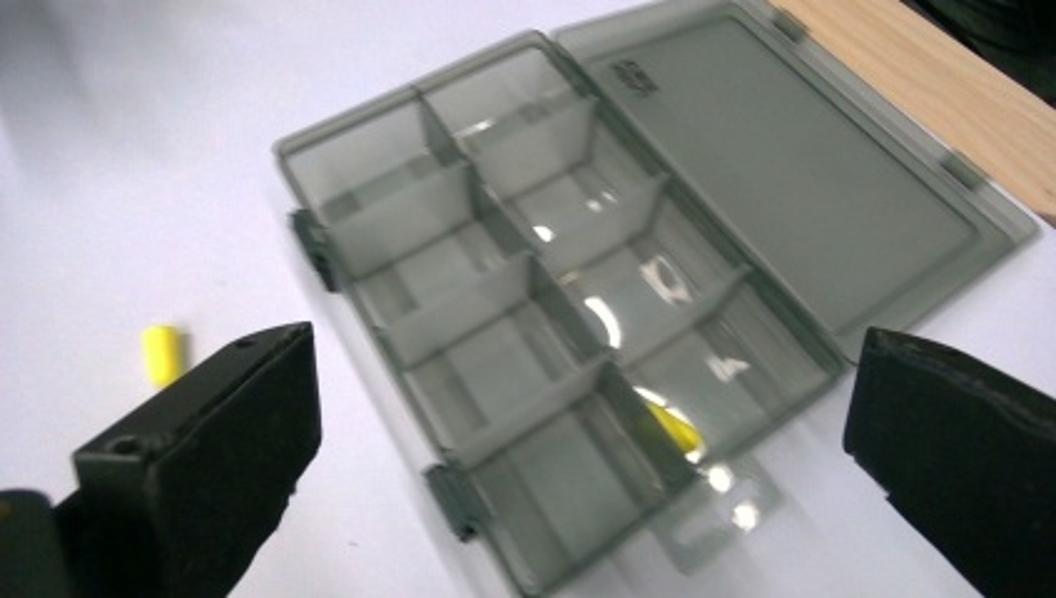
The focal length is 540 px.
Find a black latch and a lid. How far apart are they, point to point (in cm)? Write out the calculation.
Black latch: at (459, 502), depth: about 16.9 cm
Lid: at (860, 210), depth: about 24.7 cm
Offset in the image plane: about 20.3 cm
Depth offset = 24.7 - 16.9 = 7.8 cm
Distance = sqrt(offset in the image plane^2 + depth offset^2) = sqrt(20.3^2 + 7.8^2) = 21.7 cm
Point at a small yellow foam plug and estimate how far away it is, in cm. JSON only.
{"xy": [163, 342], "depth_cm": 22.1}
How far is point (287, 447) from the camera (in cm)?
7.9
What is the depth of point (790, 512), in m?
0.20
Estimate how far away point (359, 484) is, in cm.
20.6
